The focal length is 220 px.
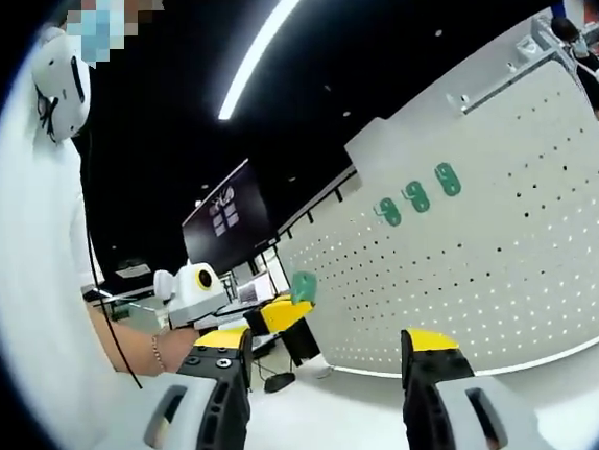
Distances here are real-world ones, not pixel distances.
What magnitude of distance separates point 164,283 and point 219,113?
6.397 ft

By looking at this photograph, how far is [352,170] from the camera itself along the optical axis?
3.67m

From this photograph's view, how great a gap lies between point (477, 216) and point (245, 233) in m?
0.75

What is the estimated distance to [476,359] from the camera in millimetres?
209

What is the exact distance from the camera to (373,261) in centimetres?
35.5

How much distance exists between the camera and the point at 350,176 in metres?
3.79

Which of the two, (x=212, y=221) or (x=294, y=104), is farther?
(x=294, y=104)

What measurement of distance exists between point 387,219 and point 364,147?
2.99 metres

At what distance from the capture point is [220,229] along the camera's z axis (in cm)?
91.2

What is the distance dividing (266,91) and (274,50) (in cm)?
51.7

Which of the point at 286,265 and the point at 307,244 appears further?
the point at 286,265

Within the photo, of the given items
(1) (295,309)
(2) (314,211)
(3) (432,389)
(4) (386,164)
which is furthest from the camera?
(2) (314,211)

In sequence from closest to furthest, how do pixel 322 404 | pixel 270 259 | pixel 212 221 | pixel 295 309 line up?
pixel 295 309, pixel 322 404, pixel 212 221, pixel 270 259

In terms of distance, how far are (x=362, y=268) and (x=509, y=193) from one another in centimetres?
27.2

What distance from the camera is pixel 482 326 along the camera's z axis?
0.676ft

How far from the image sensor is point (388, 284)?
0.34 meters

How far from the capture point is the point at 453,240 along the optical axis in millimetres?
238

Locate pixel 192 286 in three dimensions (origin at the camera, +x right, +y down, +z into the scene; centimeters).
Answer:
(-12.6, 7.0, 22.9)

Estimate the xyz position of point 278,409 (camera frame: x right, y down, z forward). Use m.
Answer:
(-0.064, 0.430, 0.382)

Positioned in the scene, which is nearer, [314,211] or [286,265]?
[286,265]

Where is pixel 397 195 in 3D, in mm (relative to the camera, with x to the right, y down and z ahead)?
(141, -43, 298)

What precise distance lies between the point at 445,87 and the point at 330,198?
3031 mm

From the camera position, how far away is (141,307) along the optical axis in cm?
452.3
